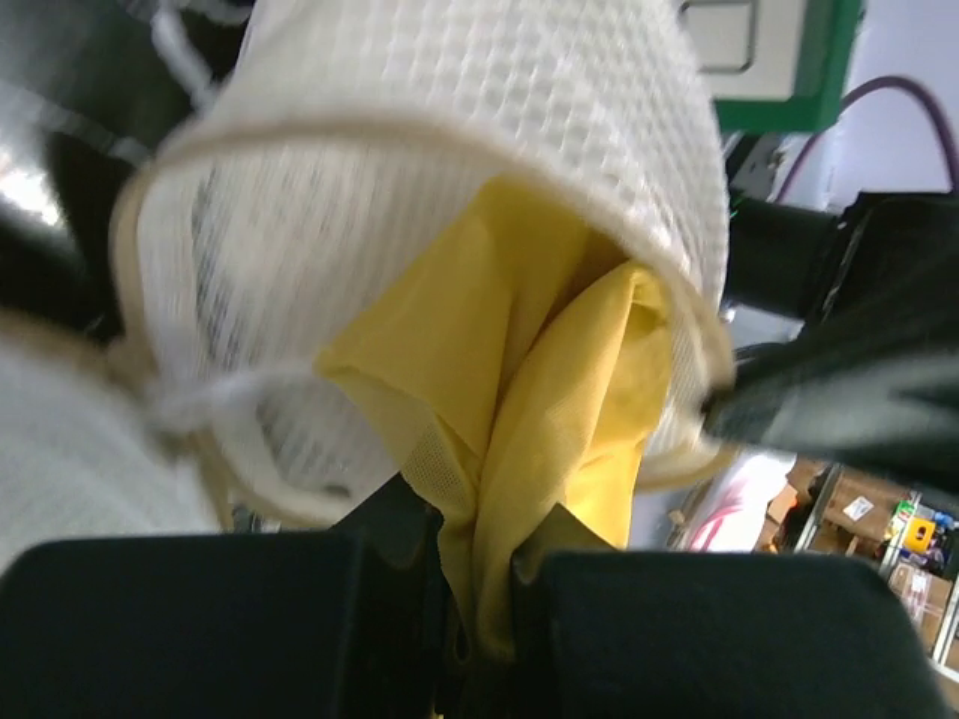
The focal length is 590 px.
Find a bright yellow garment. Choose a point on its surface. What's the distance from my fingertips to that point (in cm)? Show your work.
Where the fingertips would meet: pixel (474, 441), depth ≈ 14.9 cm
Bright yellow garment: pixel (507, 367), depth ≈ 10.7 cm
Forward = object depth - fingertip depth = 10.7 - 14.9 = -4.2 cm
Right of the fingertips ≈ 0.7 cm
Down from the fingertips ≈ -1.9 cm
Straight-line distance = √(forward² + right² + down²) = √((-4.2)² + 0.7² + (-1.9)²) = 4.7 cm
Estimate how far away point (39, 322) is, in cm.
10.3
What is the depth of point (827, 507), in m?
3.474
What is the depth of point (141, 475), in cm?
11.9
